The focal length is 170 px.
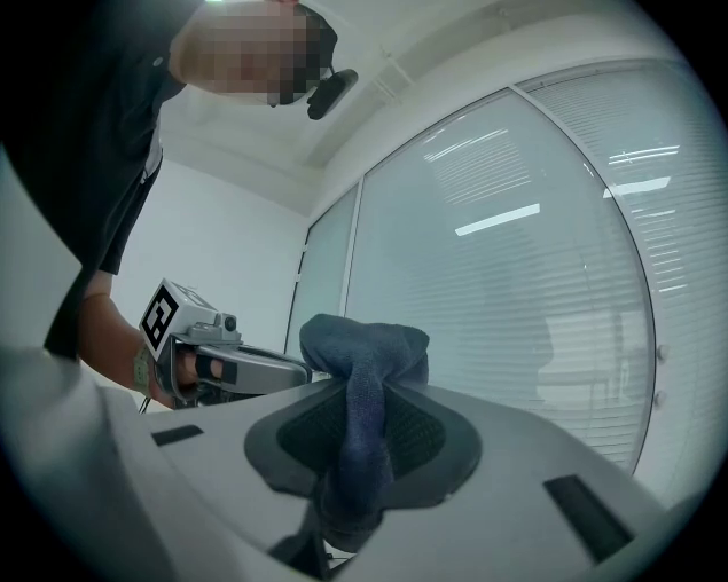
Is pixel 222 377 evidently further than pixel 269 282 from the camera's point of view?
No

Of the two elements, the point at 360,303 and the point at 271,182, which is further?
the point at 271,182

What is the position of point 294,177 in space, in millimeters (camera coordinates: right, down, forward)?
(-871, -1423, 1846)

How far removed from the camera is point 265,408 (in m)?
0.06

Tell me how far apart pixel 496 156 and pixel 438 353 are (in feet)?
2.36

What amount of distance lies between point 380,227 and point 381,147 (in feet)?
2.60

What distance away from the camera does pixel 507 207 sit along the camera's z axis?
39.9 centimetres

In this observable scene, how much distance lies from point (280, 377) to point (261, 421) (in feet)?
0.27

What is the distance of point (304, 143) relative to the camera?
176.8cm

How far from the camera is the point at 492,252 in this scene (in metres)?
0.42

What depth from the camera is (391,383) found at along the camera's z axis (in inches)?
3.78

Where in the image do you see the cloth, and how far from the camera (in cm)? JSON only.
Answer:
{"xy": [366, 376], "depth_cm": 9.2}

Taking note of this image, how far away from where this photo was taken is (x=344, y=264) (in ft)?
3.33

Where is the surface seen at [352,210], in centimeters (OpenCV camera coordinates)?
(-8.0, -56.1, 113.4)

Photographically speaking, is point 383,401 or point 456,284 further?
point 456,284

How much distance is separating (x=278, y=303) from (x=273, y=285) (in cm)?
17.0

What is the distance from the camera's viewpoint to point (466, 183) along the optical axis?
524 mm

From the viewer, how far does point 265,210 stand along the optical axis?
157.6 cm
